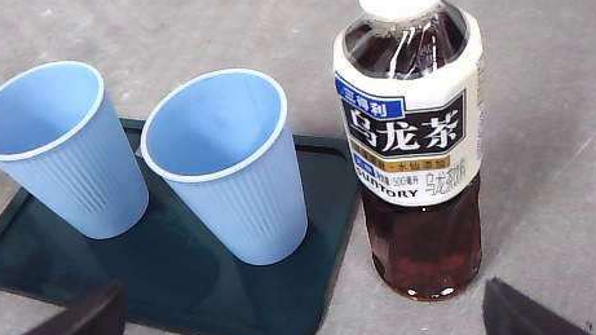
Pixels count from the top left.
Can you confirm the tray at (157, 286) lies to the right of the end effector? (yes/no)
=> No
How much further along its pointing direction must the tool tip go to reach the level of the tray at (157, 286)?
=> About 224 mm.
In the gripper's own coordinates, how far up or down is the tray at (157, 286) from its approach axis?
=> Down 145 mm.
